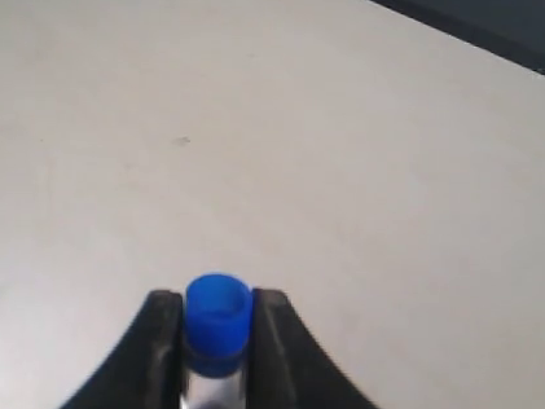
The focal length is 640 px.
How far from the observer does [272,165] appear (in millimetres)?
331

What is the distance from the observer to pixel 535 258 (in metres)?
0.281

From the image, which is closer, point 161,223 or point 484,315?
point 484,315

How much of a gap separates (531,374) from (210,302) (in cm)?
16.9

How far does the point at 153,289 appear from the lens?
273mm

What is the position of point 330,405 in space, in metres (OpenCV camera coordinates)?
(0.007, 0.025, 0.082)

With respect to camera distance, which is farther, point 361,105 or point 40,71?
point 40,71

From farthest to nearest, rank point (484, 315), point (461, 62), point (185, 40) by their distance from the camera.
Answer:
point (185, 40)
point (461, 62)
point (484, 315)

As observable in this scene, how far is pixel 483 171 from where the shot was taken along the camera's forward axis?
1.054ft

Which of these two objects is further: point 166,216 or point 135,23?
point 135,23

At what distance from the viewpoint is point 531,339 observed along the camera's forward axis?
252mm

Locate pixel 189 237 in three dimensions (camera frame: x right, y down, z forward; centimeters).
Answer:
(-3.8, 1.5, 29.4)

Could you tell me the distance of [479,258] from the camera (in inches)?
11.08

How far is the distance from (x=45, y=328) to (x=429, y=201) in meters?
0.180

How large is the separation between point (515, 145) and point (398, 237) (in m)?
0.092

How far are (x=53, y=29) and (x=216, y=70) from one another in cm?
14.3

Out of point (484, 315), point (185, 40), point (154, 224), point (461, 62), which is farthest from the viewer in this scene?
point (185, 40)

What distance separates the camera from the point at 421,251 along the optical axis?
285 millimetres

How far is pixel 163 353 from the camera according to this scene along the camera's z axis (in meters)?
0.092

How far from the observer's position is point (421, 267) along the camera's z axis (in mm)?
278

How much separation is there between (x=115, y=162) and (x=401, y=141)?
15.2 cm

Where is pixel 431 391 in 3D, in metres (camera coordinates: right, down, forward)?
(0.055, 0.065, 0.236)

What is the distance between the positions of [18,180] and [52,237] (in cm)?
5.2
